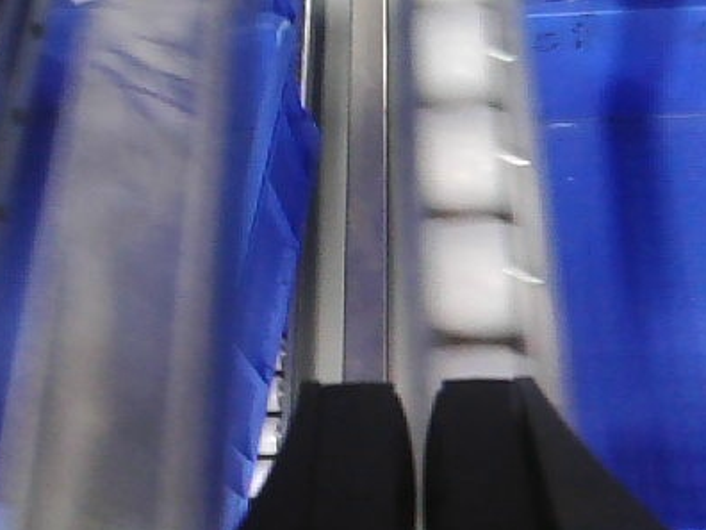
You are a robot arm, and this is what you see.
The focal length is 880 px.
From the viewpoint of this shot, is the point at (580, 480) under 1 inch away? Yes or no?
no
Quick one: the point at (432, 34) or the point at (576, 447), which is farther out from the camera?
the point at (432, 34)
How far from the camera would you say the roller track seen at (457, 102) is? Round it. Say it as you would aloud.
ten inches
Give me the depth of the point at (450, 293). Round it. Say it as you would aloud.
nine inches
How far off is the roller track seen at (457, 102) from the point at (20, 521)? Round it. Say it as you would aloud.
six inches
how much further back is the point at (649, 20) compared to the point at (20, 521)
Round it. Say it as you would aloud.
nineteen inches
